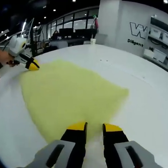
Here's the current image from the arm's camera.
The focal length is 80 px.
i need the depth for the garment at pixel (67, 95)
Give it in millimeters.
174 millimeters
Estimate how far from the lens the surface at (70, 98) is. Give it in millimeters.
167 millimeters
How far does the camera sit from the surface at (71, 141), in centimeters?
6.1 centimeters
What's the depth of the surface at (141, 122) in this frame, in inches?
4.3 inches
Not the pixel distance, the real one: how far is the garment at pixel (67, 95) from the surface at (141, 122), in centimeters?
18.0 centimeters
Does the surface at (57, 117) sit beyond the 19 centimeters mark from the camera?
no
